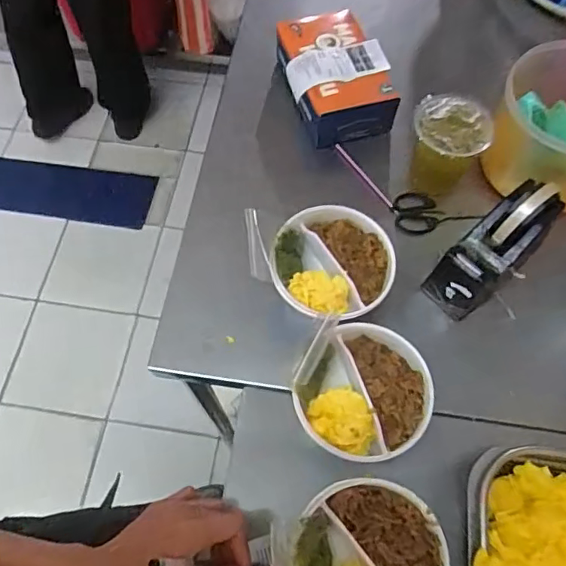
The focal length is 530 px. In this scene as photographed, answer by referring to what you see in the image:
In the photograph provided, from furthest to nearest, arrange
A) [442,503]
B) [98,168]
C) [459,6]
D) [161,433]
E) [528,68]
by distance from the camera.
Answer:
[98,168], [161,433], [459,6], [528,68], [442,503]

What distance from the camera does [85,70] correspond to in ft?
6.239

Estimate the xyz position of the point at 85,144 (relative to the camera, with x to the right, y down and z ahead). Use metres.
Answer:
(-0.666, -0.466, 1.774)

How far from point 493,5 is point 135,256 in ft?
3.784

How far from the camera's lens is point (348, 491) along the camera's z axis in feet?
1.497

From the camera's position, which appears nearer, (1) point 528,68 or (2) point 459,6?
(1) point 528,68

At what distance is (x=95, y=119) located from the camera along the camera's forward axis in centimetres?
178.9

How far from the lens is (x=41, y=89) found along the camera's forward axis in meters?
1.827

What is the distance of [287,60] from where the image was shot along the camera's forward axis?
692 mm

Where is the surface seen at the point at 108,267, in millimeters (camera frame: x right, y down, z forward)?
(-535, -47, 1606)

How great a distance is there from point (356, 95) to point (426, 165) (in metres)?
0.127

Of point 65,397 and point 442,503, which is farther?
point 65,397

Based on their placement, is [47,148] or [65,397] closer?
[65,397]

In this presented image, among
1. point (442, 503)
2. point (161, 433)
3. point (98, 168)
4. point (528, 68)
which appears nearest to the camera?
point (442, 503)

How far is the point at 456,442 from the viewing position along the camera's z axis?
0.556 metres

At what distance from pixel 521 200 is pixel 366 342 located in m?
0.224

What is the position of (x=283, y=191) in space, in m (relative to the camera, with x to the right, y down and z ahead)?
(0.001, -0.123, 0.710)

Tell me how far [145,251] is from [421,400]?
127.8 centimetres

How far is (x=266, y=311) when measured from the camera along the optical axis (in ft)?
2.038

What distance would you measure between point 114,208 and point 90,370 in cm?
53.5

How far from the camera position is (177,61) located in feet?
6.212

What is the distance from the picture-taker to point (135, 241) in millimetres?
1647

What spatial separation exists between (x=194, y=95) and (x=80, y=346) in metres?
0.957
